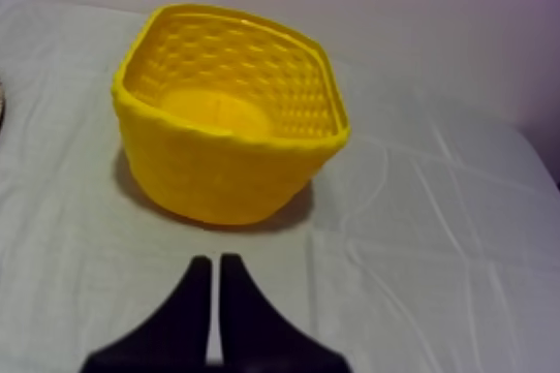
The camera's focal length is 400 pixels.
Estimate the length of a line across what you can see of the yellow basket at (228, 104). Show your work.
Actual size ≈ 15.9 cm
Edge pixels: (114, 80), (332, 153)
Size in pixels = √((332 - 114)² + (153 - 80)²) = 230 px
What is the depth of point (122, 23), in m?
0.538
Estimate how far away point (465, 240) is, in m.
0.398
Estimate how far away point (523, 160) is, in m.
0.580
